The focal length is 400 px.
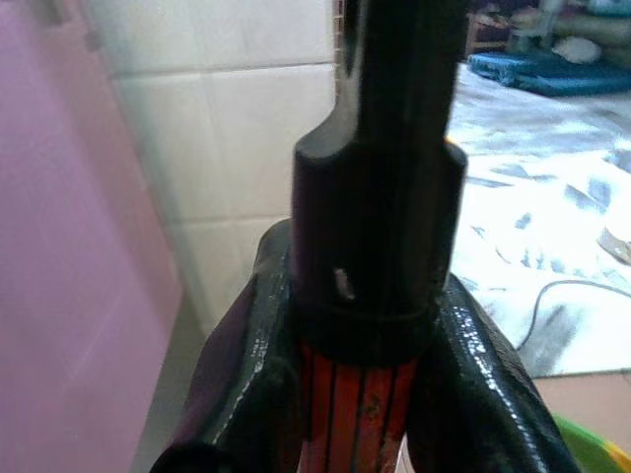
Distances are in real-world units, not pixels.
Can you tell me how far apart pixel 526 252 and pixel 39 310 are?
138.1 centimetres

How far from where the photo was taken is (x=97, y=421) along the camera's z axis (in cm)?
34.9

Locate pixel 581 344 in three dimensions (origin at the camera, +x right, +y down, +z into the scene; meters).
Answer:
(0.668, 0.275, 1.017)

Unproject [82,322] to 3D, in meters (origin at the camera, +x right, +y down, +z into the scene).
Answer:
(-0.205, 0.075, 0.349)

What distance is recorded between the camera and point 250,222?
0.667 metres

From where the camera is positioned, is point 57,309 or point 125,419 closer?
point 57,309

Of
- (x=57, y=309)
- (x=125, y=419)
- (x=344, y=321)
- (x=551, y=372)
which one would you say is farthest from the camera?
(x=551, y=372)

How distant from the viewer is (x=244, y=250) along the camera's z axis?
69.5 centimetres

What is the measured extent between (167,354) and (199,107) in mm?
339

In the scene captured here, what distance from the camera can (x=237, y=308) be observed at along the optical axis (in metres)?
0.065

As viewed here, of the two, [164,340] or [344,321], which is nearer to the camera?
[344,321]

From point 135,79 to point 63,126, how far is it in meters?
0.217

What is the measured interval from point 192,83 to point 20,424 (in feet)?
1.448

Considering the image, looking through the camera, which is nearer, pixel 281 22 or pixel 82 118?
pixel 82 118

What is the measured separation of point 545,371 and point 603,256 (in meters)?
0.564

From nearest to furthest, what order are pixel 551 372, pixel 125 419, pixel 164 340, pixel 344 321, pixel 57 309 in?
pixel 344 321 → pixel 57 309 → pixel 125 419 → pixel 164 340 → pixel 551 372

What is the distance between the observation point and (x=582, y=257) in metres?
1.296

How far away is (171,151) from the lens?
1.988 ft

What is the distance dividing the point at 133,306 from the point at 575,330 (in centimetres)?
108.5

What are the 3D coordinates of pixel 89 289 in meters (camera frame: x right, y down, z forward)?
(-0.209, 0.049, 0.366)

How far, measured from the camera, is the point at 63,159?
35.9 cm

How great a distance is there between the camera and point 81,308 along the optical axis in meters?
0.350

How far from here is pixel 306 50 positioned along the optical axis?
0.527 metres
